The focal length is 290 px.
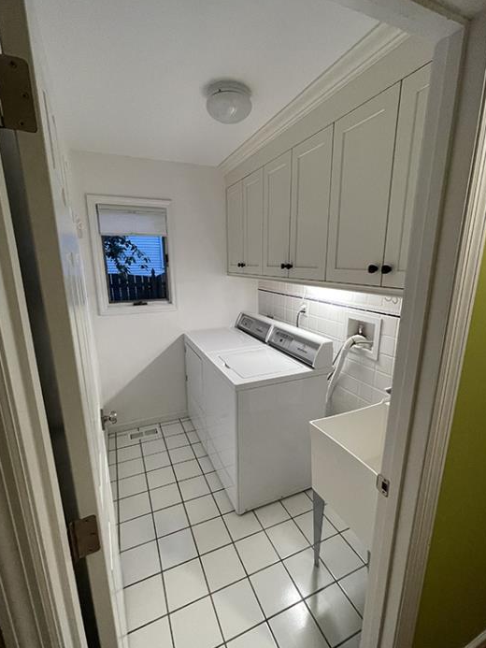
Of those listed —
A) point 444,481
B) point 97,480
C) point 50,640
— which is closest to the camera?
point 50,640

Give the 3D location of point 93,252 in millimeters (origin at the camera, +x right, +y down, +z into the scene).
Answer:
(-1235, -582, 2440)

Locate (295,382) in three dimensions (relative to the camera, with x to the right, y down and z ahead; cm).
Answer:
(34, 38, 183)

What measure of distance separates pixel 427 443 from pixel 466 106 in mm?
776

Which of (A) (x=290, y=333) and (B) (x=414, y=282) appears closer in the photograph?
(B) (x=414, y=282)

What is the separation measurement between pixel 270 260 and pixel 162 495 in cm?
183

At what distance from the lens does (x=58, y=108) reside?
163cm

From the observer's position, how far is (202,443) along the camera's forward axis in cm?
255

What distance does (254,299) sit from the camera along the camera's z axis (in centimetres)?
311

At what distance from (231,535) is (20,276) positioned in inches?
74.7

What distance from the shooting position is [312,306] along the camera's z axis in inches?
89.5

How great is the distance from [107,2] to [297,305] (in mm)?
1934

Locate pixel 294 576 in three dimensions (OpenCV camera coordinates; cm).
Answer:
(27, 133, 148)

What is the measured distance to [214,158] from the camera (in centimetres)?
245

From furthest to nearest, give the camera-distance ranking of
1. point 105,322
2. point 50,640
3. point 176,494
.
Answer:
point 105,322 > point 176,494 > point 50,640

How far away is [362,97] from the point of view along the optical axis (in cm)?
126

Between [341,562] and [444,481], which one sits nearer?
[444,481]

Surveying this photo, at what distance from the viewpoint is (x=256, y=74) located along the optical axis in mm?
1373

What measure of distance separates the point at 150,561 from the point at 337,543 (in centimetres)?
108

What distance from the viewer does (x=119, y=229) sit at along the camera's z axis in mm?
2524

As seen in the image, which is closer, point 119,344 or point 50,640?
point 50,640

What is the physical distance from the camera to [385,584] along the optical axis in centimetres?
88

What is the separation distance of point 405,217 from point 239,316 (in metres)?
2.02
